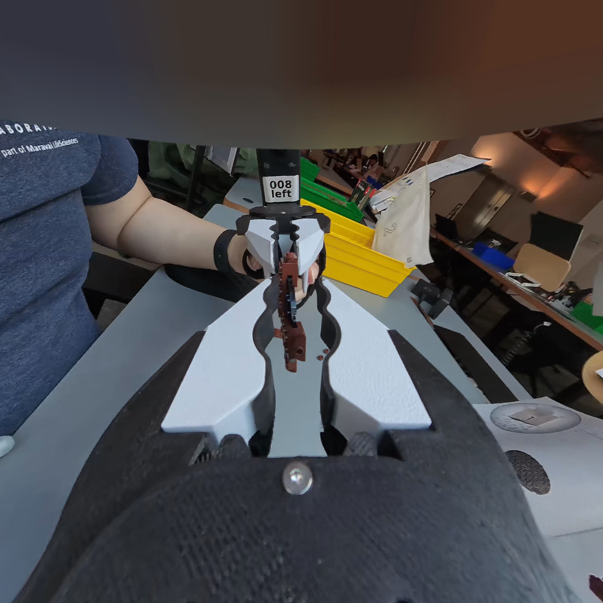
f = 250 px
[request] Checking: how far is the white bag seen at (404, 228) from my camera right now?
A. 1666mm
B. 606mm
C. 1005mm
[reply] B
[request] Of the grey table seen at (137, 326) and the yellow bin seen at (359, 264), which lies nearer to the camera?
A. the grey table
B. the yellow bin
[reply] A
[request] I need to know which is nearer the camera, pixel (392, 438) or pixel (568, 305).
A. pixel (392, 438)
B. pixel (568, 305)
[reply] A
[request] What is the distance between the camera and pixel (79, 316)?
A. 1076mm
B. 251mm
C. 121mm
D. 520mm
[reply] B
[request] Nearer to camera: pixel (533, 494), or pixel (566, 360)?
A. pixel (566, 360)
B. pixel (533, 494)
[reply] B
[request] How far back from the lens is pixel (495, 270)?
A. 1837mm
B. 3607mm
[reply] A
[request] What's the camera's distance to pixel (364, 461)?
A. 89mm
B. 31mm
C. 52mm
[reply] C
